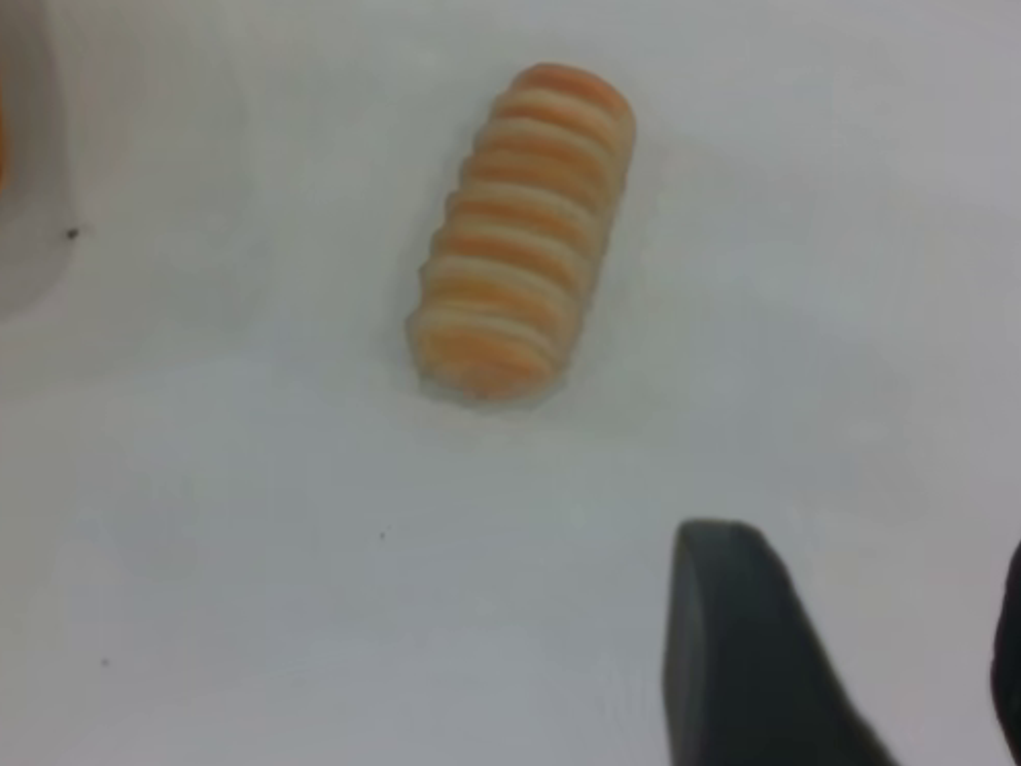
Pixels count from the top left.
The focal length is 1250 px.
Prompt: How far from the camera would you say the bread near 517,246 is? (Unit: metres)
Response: around 0.464 metres

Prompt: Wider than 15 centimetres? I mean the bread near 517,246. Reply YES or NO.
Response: NO

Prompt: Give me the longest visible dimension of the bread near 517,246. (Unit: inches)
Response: around 5.5 inches

